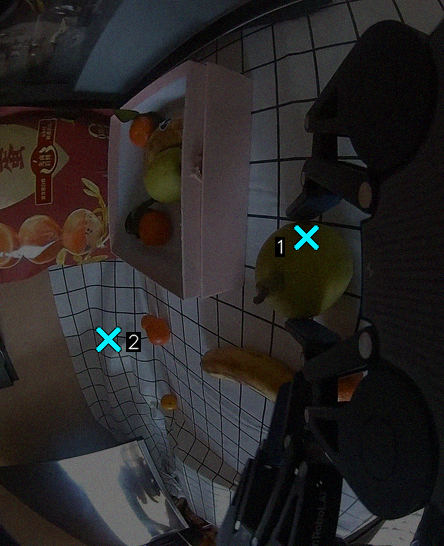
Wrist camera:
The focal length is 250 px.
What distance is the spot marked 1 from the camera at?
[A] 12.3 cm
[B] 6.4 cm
A
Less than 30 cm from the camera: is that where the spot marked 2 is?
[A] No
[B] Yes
A
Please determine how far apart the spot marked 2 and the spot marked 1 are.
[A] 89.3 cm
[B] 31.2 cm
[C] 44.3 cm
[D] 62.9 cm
C
